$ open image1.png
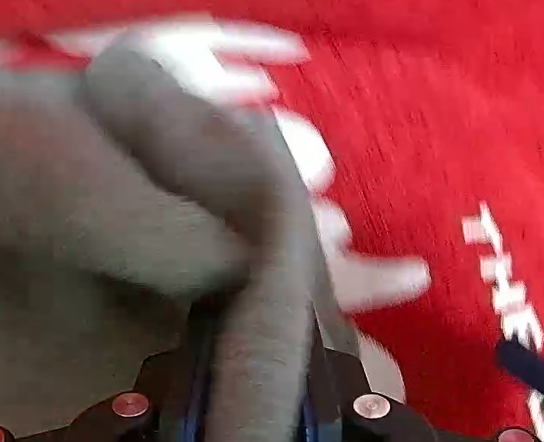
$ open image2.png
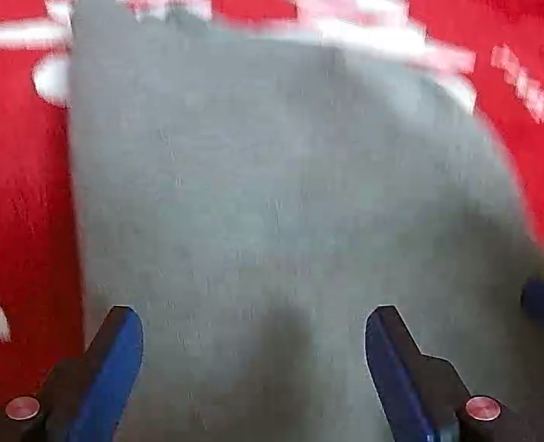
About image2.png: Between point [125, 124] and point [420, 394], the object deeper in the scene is point [125, 124].
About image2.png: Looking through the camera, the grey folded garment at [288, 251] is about 0.184 metres away.
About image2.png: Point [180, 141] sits 0.199 metres from the camera.
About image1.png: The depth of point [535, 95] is 0.413 metres.
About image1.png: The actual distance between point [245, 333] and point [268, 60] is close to 0.241 metres.
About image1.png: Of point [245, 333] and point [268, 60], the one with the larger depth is point [268, 60].
